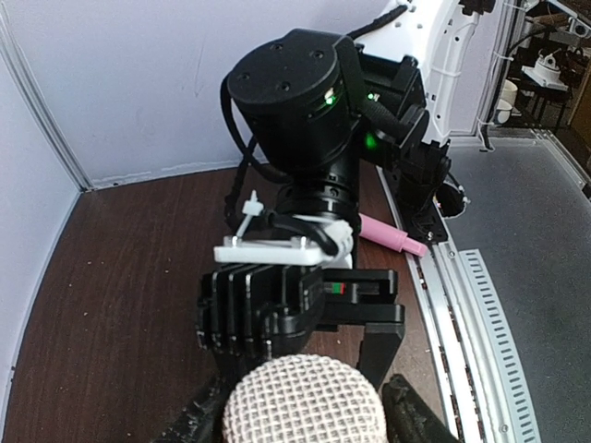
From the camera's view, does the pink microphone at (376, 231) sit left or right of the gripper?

right

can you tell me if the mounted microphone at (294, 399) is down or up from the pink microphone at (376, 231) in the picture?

down

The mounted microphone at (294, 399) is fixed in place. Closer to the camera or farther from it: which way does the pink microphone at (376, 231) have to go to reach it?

closer

